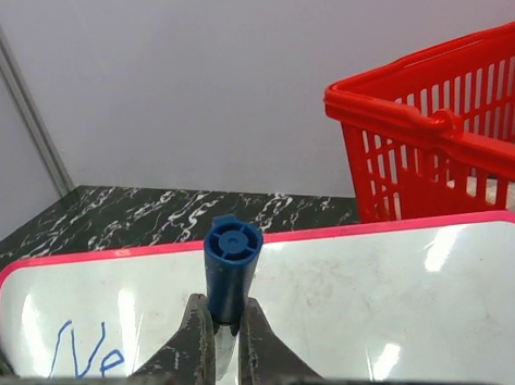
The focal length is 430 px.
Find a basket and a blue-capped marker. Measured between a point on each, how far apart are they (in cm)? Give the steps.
Basket: pixel (432, 119), depth ~ 28.4 cm
Blue-capped marker: pixel (232, 241), depth ~ 8.9 cm
Gap in the image plane ~ 16.0 cm
Depth gap = 28.4 - 8.9 = 19.5 cm
Straight-line distance = sqrt(gap in the image plane**2 + depth gap**2) = sqrt(16.0**2 + 19.5**2) = 25.2 cm
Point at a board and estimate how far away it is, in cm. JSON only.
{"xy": [450, 299], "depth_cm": 22.9}
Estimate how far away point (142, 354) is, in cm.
26.4
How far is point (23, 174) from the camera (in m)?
0.897
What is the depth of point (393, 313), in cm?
23.5
